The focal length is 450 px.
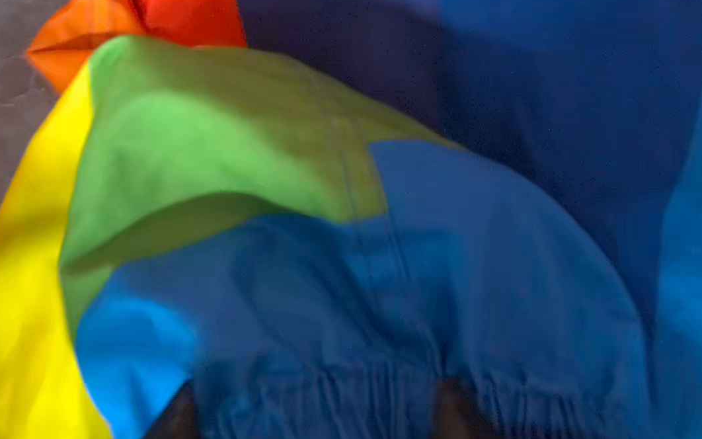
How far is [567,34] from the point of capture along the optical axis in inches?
5.55

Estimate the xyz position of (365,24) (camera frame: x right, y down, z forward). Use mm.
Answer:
(5, -65, 151)

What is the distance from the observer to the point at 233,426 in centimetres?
7.9

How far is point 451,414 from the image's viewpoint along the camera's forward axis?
0.078 m

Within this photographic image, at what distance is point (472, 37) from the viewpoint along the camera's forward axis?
146 millimetres

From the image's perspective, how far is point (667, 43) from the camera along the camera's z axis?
13.7 cm

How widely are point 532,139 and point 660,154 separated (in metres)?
0.036

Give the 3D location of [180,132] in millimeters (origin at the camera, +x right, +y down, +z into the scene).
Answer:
(-45, -21, 110)

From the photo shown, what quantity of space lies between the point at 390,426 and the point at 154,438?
4.0cm

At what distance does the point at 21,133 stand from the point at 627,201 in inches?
9.99

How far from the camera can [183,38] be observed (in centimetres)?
16.1

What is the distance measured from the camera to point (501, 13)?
14.3 cm

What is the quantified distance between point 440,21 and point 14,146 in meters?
0.206

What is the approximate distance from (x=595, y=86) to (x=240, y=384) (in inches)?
5.15

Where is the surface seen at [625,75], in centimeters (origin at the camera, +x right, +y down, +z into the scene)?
(8.4, -4.2, 14.1)

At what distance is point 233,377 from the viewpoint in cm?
8.4

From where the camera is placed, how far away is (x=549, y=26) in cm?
14.1
